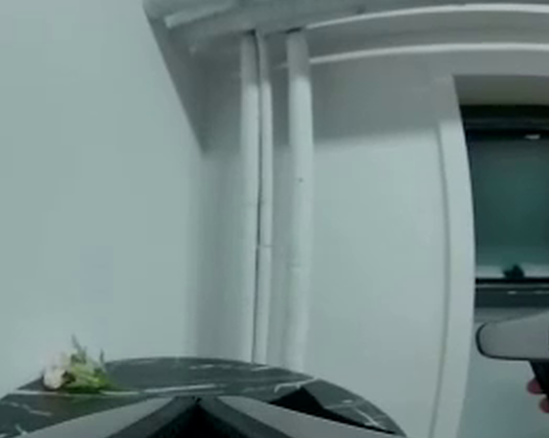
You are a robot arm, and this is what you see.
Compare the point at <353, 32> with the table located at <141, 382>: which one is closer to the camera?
the table located at <141, 382>

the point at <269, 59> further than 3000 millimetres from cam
nope

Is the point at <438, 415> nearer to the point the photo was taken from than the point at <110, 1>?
nope

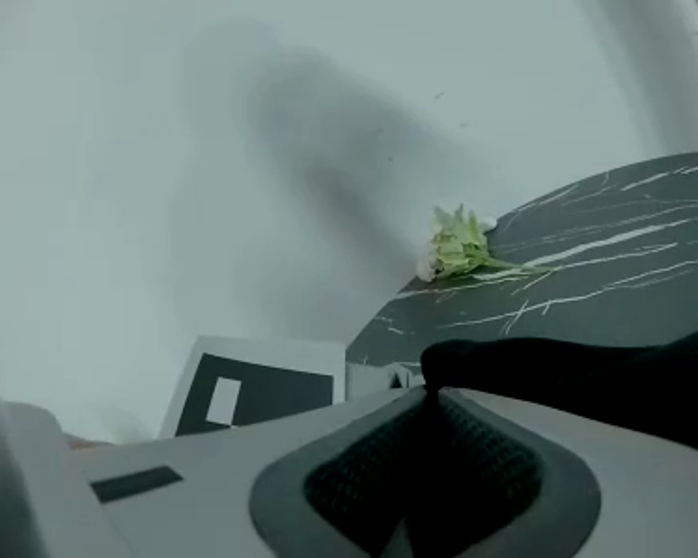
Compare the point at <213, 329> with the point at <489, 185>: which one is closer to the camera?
the point at <489, 185>

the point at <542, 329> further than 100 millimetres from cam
yep

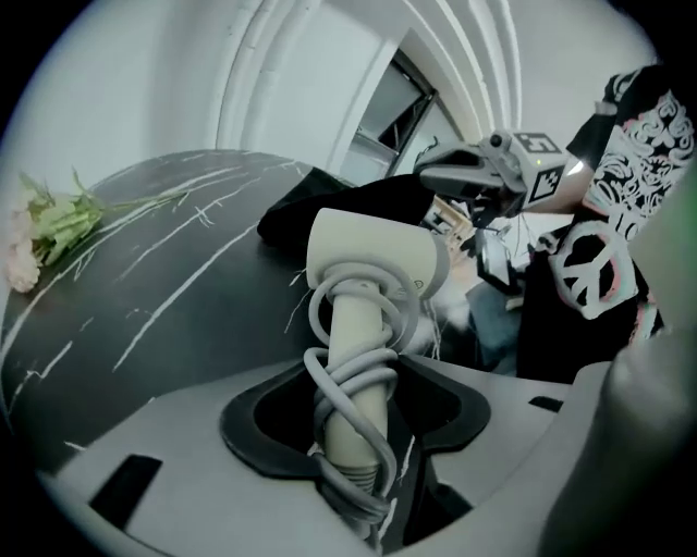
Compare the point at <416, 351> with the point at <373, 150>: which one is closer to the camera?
the point at <416, 351>

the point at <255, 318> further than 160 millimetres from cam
nope

